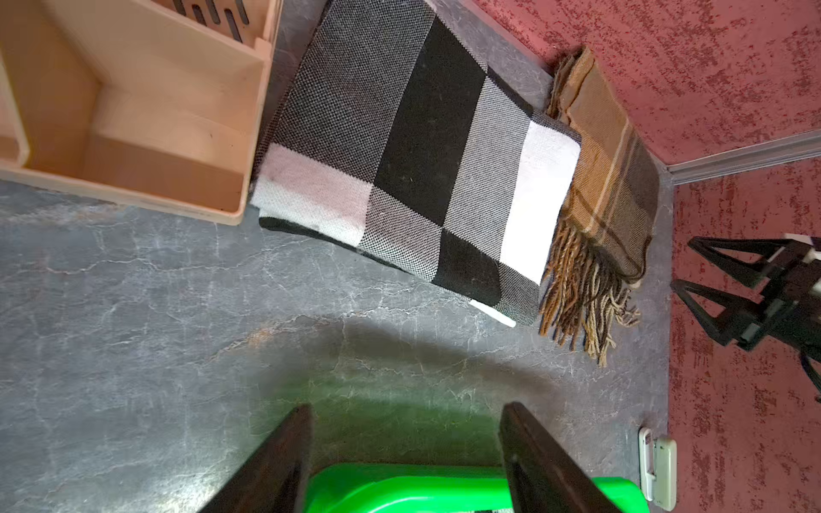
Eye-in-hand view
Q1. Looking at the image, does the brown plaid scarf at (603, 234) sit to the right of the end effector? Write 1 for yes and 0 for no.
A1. 1

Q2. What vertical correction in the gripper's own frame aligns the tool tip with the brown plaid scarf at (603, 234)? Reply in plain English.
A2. Go 6.7 cm down.

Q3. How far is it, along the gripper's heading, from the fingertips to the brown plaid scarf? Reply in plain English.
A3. 30.2 cm more.

